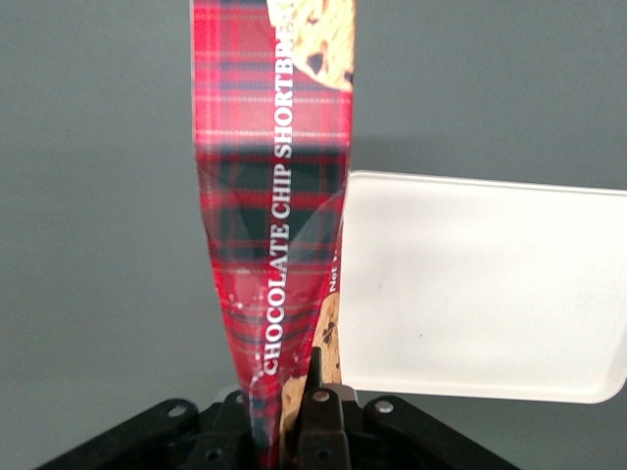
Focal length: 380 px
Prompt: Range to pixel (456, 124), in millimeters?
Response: I'd say 381 mm.

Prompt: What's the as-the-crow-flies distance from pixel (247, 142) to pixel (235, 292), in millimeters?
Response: About 31 mm.

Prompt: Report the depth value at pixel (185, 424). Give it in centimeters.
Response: About 10.5 cm.

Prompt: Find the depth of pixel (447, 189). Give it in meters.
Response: Close to 0.403 m.

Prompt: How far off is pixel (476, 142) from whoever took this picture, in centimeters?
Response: About 38.6 cm.

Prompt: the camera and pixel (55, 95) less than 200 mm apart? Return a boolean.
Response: False

